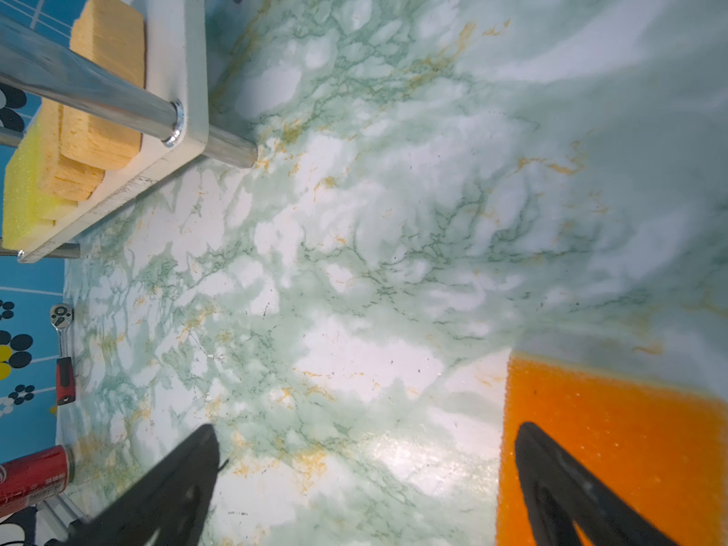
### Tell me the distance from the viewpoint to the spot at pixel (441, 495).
Roughly 16.8 centimetres.

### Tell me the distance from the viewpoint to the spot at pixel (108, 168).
Roughly 26.3 centimetres.

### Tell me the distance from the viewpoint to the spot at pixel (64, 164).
Roughly 26.2 centimetres.

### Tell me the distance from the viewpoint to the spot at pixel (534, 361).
Roughly 14.6 centimetres.

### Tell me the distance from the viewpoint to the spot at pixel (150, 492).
Roughly 7.1 centimetres.

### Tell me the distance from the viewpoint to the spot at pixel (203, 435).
Roughly 9.1 centimetres.

